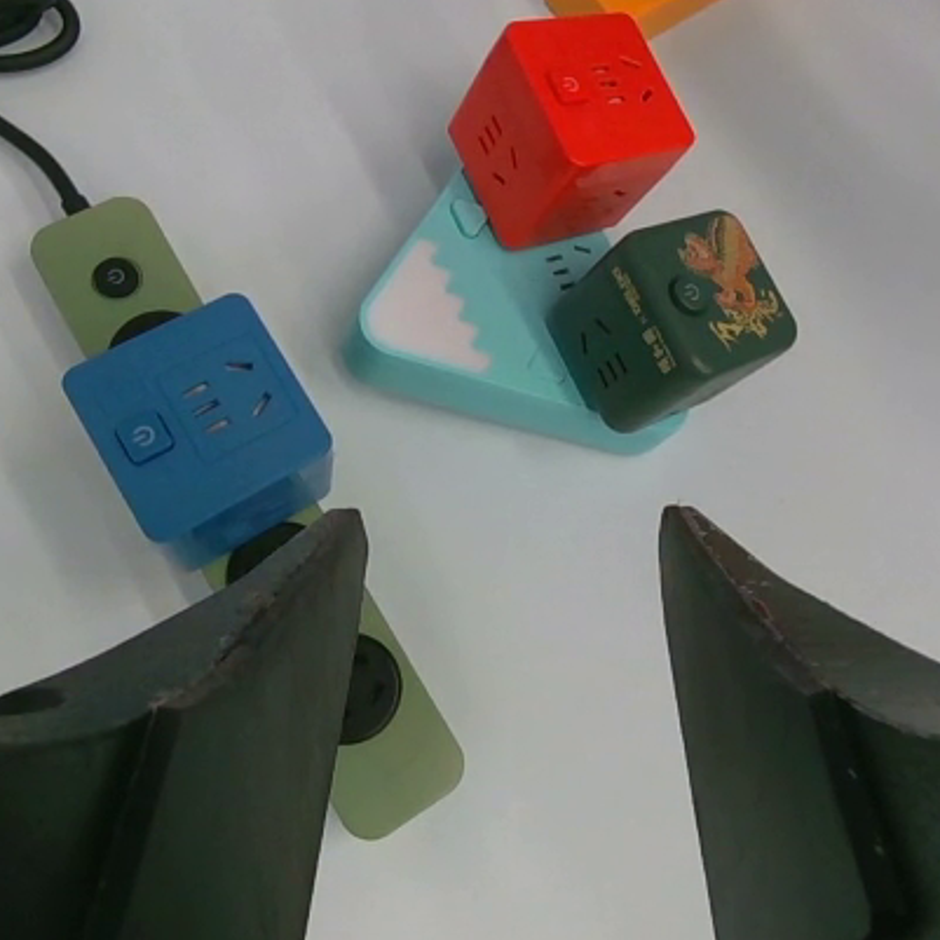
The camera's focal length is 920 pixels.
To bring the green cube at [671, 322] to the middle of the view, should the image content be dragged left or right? Left.
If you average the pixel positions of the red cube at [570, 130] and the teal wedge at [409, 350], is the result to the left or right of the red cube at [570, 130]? Left.
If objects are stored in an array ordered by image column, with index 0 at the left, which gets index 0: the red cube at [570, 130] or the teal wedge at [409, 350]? The teal wedge.
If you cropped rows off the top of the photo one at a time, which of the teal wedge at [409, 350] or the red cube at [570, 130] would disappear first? The red cube.
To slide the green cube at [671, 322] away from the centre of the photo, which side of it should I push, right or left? Left.
